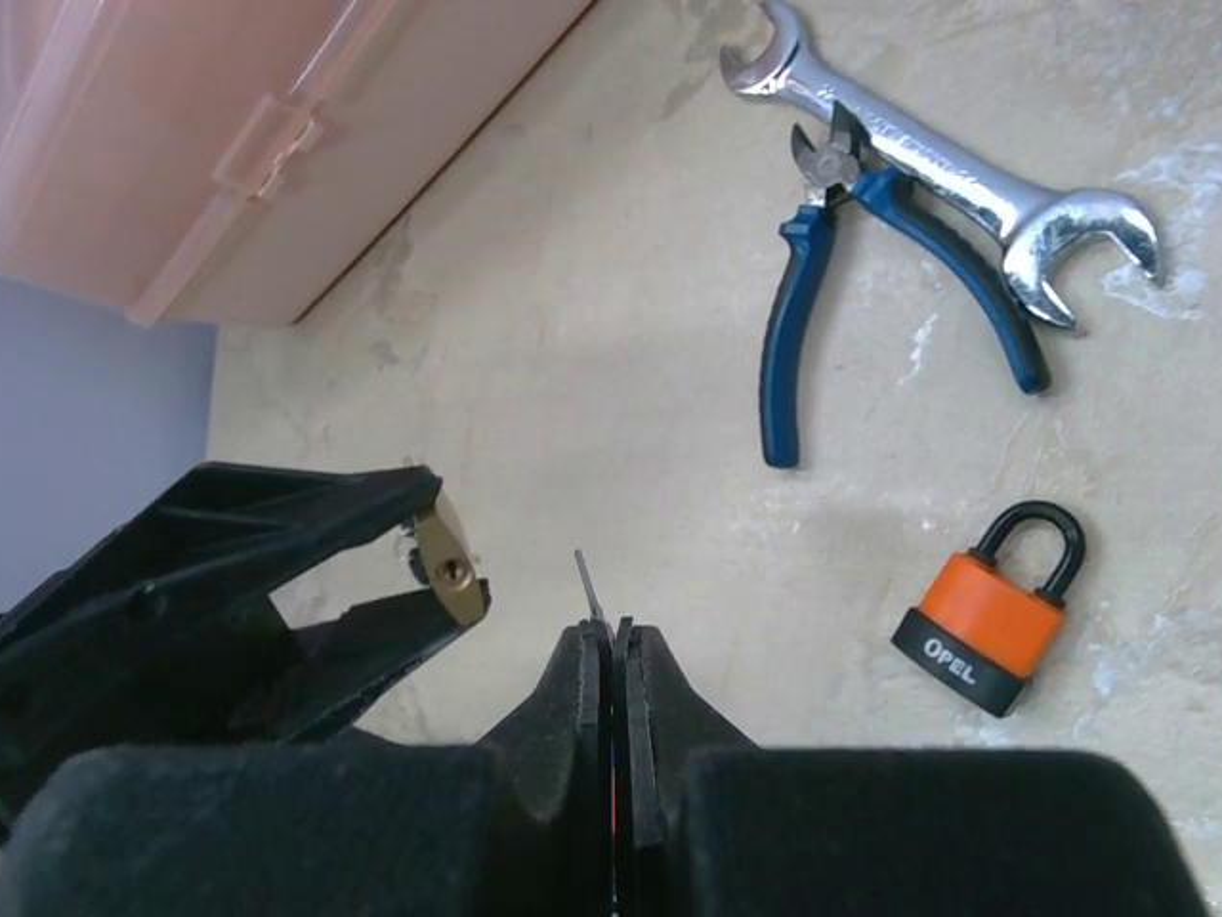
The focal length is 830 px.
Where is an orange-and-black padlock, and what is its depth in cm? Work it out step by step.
Pixel: (974, 635)
Edge pixels: (945, 682), (1057, 507)
Size in the image = √((1057 - 945)² + (682 - 507)²) = 208 px
Physical size ≈ 7.2 cm
Depth = focal length × physical size / size in the image = 830 × 7.2 / 208 = 28.7 cm
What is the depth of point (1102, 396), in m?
0.285
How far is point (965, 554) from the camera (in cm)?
29.7
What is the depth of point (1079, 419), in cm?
28.9
